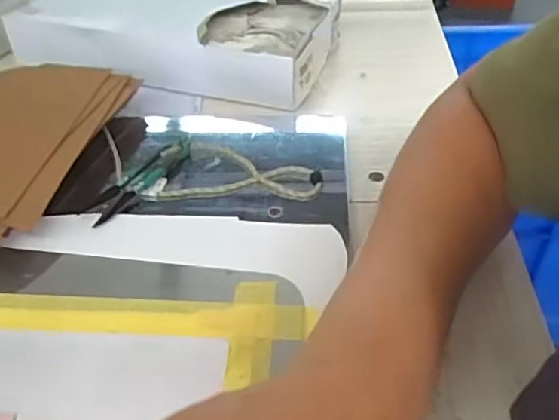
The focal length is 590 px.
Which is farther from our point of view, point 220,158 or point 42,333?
point 220,158

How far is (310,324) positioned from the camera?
0.330 meters

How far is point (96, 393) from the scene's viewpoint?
11.87 inches

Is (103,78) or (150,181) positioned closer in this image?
(150,181)

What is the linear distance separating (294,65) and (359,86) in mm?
83

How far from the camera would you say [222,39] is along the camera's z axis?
55.8 cm

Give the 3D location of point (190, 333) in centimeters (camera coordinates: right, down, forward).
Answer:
(-5.0, 6.9, 33.0)

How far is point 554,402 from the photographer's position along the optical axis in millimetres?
212

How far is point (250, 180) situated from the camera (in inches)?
16.80

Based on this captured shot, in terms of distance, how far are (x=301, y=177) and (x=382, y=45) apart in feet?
0.835

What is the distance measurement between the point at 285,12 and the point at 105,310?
0.369 meters

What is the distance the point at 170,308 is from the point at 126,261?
2.01 inches

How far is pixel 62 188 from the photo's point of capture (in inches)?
17.25

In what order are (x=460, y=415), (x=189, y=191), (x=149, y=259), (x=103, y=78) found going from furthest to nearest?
(x=103, y=78)
(x=189, y=191)
(x=149, y=259)
(x=460, y=415)

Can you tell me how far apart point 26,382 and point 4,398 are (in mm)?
13

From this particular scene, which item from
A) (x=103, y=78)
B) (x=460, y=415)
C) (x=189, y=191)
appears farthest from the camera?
(x=103, y=78)

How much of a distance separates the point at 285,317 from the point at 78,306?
0.123 metres

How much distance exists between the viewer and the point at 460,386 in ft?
1.043

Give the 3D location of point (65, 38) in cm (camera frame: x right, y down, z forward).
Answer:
(-21.0, -16.9, 57.1)

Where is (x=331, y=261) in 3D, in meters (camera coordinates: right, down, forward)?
(0.032, 0.032, 0.362)

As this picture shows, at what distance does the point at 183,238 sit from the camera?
387 mm

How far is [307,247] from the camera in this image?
374 mm
